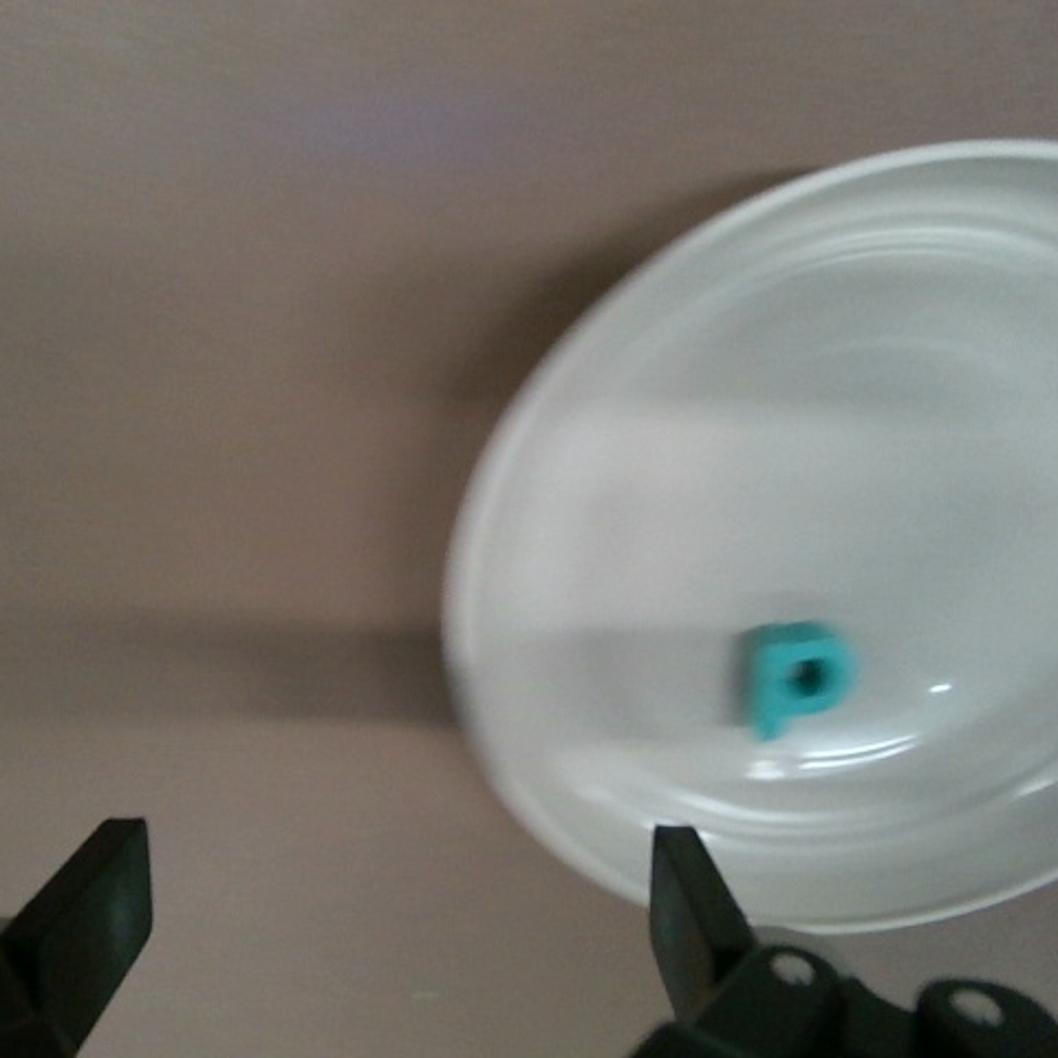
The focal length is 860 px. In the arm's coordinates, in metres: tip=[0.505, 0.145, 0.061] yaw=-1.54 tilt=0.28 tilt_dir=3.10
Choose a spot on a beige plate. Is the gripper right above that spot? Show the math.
Beige plate: pixel (635, 439)
Where the gripper would land: (425, 658)
Offset right in the picture ≈ 0.050 m
Offset up in the picture ≈ 0.063 m
Picture right, in the arm's axes = (cos(yaw), sin(yaw)) = (cos(-1.54), sin(-1.54)) = (0.031, -1.000)
Picture up, in the arm's axes = (-sin(yaw), cos(yaw)) = (1.000, 0.031)
Move = offset right · picture right + offset up · picture up = 0.050 · (0.031, -1.000) + 0.063 · (1.000, 0.031) = (0.065, -0.048) m
New position = tip + move = (0.505, 0.145) + (0.065, -0.048) = (0.570, 0.097) m
Length of the move = √(0.065² + (-0.048)²) = 0.081 m
Lined up (within 0.02 m)? 0.081 ≥ 0.02, so no
